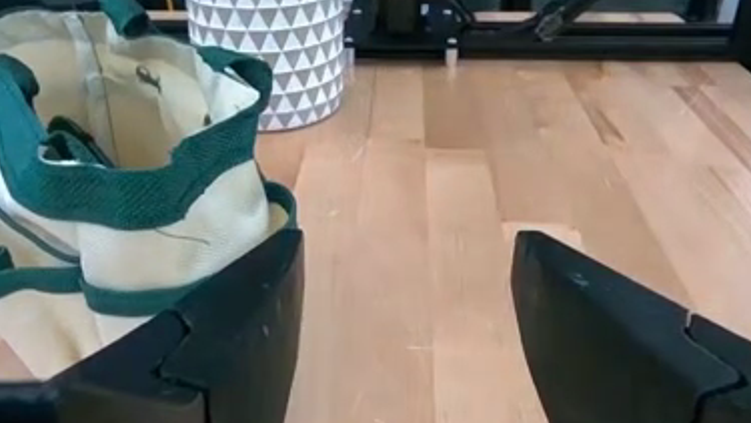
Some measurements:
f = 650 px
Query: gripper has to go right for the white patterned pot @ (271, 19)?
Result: no
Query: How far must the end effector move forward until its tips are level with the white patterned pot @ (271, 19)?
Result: approximately 41.0 centimetres
